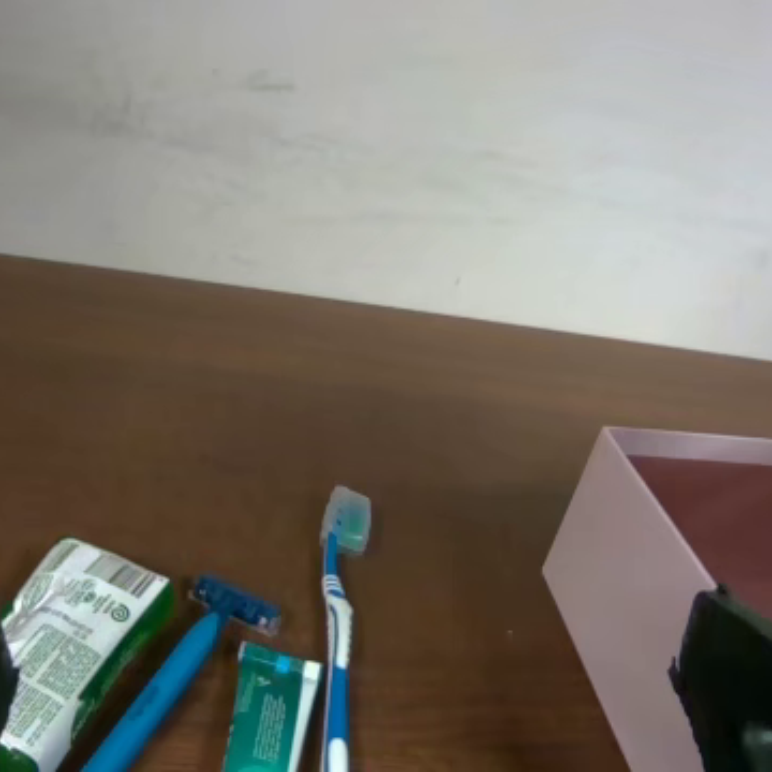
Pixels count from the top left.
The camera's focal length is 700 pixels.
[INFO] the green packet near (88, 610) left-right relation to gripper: left
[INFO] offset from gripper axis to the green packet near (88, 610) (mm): left: 97, down: 115
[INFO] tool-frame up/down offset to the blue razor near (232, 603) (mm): down: 143
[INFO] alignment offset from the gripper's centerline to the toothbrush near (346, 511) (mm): left: 3, down: 144
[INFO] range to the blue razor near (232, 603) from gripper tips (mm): 219
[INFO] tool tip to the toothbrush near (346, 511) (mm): 266
